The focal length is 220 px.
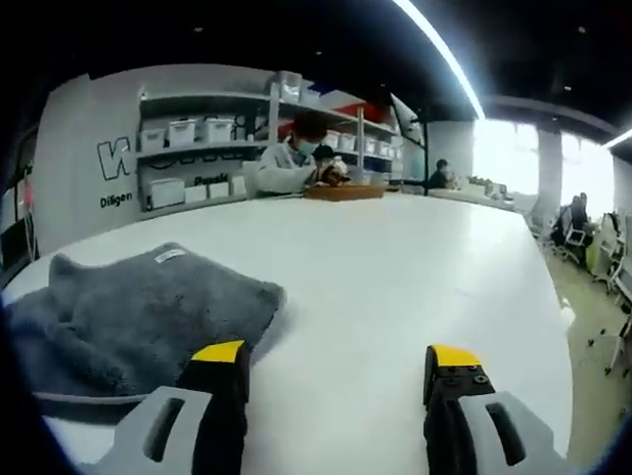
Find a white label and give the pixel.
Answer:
(168, 256)

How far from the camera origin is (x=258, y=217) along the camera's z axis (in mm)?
625

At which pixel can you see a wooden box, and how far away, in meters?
(344, 192), 0.916 meters

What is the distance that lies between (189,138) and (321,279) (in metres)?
2.08

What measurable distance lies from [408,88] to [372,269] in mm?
4562

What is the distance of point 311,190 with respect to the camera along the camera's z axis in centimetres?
102.4

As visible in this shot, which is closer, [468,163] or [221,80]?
[221,80]

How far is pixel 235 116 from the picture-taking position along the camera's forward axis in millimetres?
2422

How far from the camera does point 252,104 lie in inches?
85.70

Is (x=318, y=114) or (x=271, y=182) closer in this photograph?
(x=271, y=182)

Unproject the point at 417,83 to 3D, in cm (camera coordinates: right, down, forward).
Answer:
(183.5, -295.2, 299.0)

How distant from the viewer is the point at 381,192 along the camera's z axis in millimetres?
1067

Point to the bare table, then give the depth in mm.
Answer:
(400, 290), 203 mm

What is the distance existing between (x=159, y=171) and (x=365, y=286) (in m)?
2.70

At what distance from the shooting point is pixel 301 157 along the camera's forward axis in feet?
4.41

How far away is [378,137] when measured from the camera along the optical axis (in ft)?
13.28

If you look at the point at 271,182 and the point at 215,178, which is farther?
the point at 215,178

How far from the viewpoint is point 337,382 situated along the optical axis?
0.345ft

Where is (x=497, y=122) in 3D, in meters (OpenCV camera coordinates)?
(3.985, -2.699, 3.049)

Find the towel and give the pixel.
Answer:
(134, 320)

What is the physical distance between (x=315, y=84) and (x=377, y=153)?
5.525 feet
